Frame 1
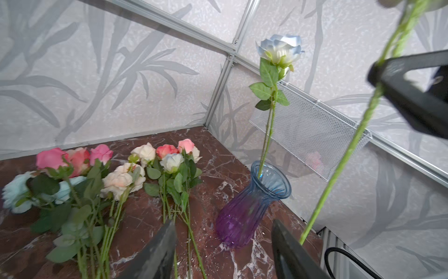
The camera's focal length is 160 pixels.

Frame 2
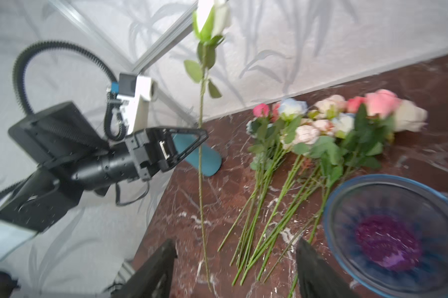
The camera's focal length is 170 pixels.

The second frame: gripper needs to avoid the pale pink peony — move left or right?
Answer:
left
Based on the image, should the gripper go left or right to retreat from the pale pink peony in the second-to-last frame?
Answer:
right
